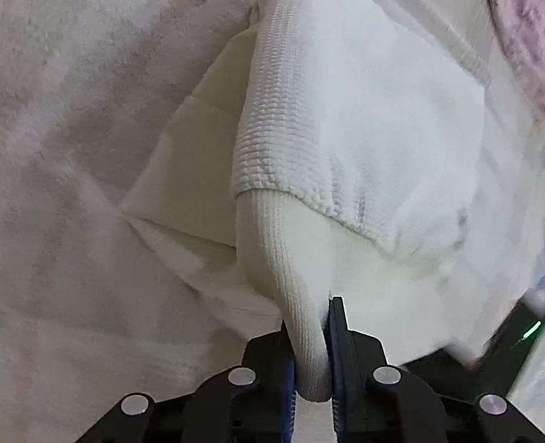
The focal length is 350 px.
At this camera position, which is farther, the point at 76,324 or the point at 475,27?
the point at 475,27

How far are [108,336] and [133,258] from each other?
7.0cm

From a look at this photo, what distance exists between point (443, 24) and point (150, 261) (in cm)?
44.8

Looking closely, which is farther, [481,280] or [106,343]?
[481,280]

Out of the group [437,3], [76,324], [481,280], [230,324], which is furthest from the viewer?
[481,280]

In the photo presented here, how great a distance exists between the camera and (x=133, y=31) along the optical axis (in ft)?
0.80

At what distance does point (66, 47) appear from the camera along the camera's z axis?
0.22m

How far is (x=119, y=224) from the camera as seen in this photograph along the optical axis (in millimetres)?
251

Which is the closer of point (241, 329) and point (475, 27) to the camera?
point (241, 329)

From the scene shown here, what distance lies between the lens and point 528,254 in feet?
1.68

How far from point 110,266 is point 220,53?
19.0cm

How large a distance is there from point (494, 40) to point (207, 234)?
0.57 metres

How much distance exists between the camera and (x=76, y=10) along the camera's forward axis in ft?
0.72

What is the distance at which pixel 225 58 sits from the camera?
0.840 ft

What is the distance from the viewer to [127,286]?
0.26 metres

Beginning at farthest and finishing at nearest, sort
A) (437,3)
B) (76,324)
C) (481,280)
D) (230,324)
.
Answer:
1. (481,280)
2. (437,3)
3. (230,324)
4. (76,324)

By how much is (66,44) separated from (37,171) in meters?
0.11

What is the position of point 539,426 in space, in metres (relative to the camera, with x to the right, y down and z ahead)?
(0.818, 0.659, 0.704)

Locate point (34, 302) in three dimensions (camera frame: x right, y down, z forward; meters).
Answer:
(-0.200, 0.065, 0.232)

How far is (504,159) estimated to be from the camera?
44.8 centimetres

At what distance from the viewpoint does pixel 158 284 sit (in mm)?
266

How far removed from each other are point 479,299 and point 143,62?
516 mm

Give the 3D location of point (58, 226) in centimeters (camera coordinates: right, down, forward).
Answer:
(-17.1, 0.3, 23.9)
